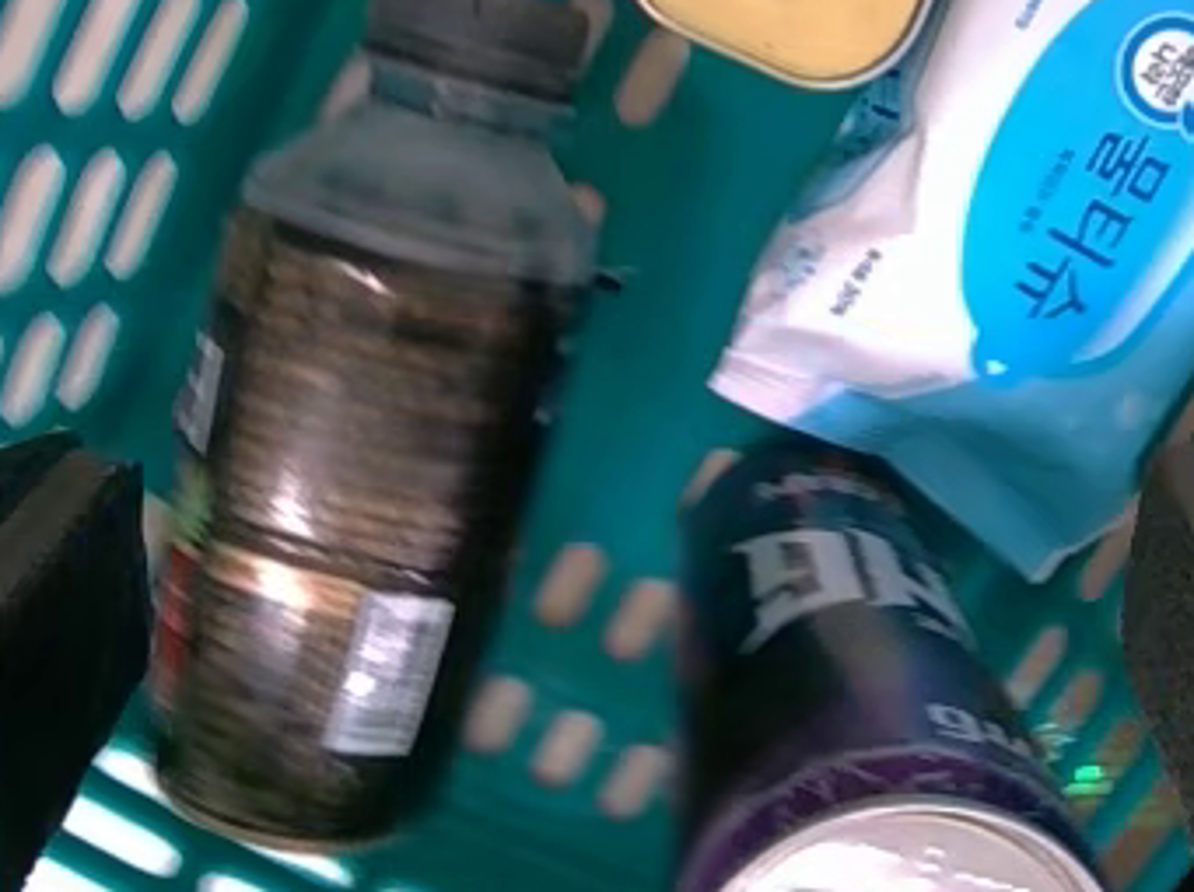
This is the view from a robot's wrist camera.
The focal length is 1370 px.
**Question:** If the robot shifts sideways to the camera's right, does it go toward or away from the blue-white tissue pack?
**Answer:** Toward

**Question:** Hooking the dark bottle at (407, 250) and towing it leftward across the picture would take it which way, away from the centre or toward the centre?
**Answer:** Away from the centre

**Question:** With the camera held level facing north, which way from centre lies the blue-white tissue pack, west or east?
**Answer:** East

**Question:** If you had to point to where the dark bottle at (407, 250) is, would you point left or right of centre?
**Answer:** Left

